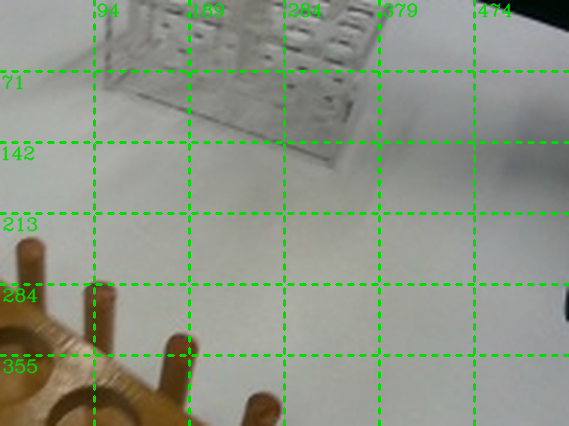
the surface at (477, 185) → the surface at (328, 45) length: 12.5 centimetres
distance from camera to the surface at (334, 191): 36.7 centimetres
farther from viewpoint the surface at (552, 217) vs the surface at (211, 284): The surface at (552, 217)
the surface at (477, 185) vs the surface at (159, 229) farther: The surface at (477, 185)
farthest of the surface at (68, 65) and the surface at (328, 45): The surface at (68, 65)
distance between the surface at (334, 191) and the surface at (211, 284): 10.2 centimetres
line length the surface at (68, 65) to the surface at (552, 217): 31.4 centimetres
